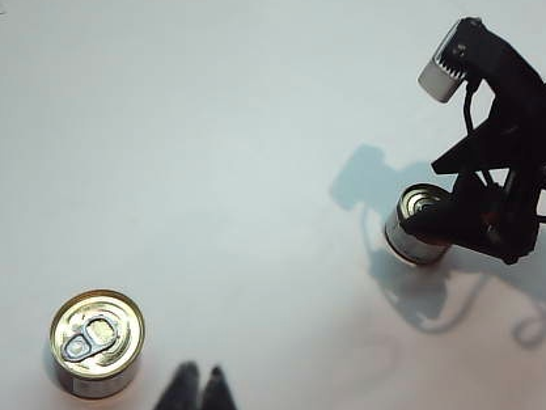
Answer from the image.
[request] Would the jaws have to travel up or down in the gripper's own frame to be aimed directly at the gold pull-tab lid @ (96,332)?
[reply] down
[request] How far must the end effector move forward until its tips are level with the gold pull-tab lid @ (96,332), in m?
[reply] 0.170 metres
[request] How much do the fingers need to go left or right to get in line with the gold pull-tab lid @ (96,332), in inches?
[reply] 3.2 inches left
